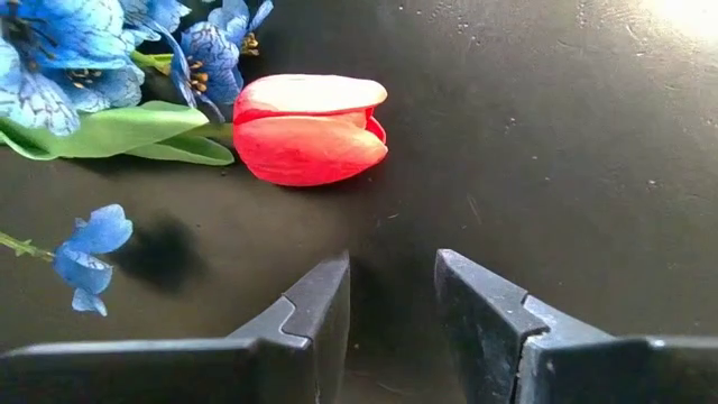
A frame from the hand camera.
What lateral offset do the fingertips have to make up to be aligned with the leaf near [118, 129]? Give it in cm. left: 8.1
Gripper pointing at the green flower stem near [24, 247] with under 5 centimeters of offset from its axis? No
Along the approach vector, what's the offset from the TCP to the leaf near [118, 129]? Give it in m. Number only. 0.008
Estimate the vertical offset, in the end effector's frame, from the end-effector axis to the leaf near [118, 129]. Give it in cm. up: 3.9
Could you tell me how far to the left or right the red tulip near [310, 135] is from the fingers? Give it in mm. left: 25
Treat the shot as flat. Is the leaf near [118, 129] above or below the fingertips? Above
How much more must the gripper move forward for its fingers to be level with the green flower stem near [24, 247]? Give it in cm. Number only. 1.7
